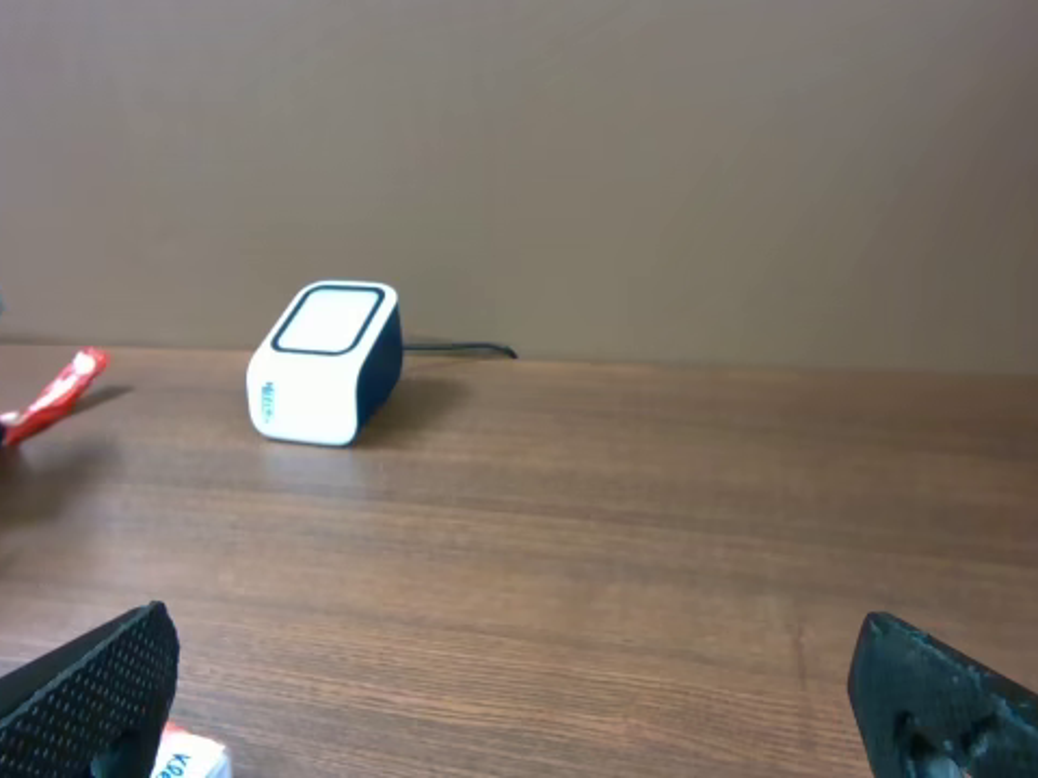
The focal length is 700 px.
The width across the white barcode scanner at column 327, row 359 works out to 112 millimeters.
From the viewpoint of this photo, the white barcode scanner at column 327, row 359 is 501 millimeters away.
